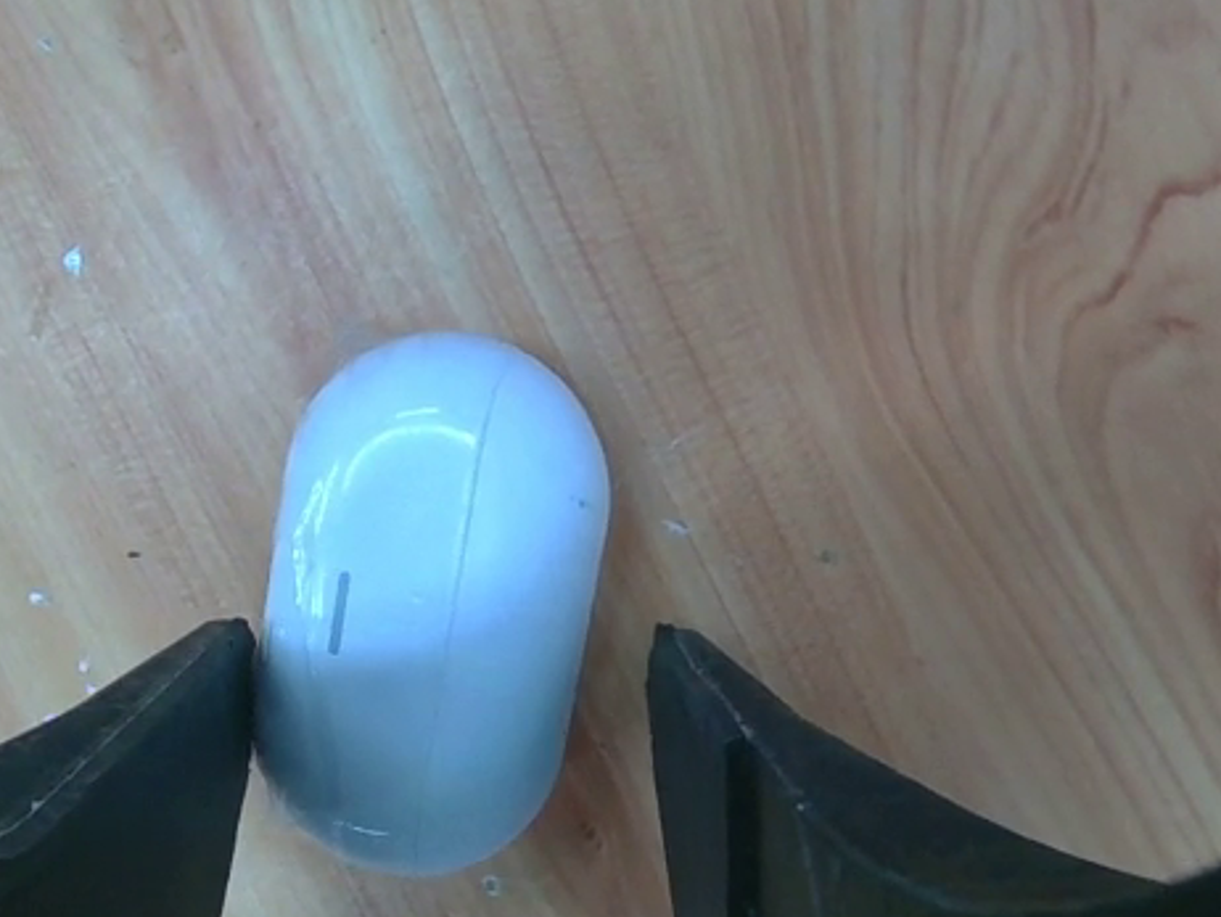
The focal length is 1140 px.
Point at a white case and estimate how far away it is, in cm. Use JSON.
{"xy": [440, 587], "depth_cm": 12.9}
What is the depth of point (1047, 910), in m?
0.043
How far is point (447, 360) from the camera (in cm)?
13.6
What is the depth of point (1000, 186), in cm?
14.0
